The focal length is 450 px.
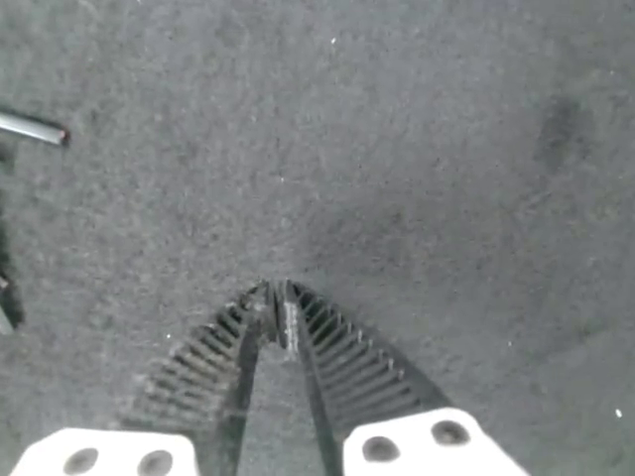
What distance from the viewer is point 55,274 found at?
14.1 cm

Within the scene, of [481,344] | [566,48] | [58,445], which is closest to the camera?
[58,445]

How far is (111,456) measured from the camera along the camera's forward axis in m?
0.071

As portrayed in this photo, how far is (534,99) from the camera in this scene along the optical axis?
0.415ft

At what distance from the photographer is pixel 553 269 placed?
0.461 feet

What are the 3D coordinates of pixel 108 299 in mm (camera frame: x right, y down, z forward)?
(-64, 22, 143)

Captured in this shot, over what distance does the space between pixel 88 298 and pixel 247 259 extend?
52 millimetres

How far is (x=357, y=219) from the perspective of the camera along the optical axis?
136 mm

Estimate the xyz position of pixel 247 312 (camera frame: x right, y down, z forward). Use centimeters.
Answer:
(-1.6, 2.0, 11.1)

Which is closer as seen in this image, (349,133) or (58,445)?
(58,445)

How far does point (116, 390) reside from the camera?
152mm

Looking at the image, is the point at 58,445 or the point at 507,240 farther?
the point at 507,240

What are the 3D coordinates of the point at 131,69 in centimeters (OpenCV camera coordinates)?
(-5.0, -4.4, 12.4)

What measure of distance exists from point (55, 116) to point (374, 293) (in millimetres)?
107

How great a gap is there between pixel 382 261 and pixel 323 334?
4.0cm

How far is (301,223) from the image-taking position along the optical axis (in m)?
0.136

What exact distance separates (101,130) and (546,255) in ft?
0.450

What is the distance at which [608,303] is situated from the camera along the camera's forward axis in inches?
5.67

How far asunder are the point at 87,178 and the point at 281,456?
0.113m

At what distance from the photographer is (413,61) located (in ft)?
0.406

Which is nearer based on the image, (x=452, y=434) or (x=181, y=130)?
(x=452, y=434)

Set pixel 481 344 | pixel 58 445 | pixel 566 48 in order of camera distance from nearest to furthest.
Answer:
pixel 58 445 → pixel 566 48 → pixel 481 344
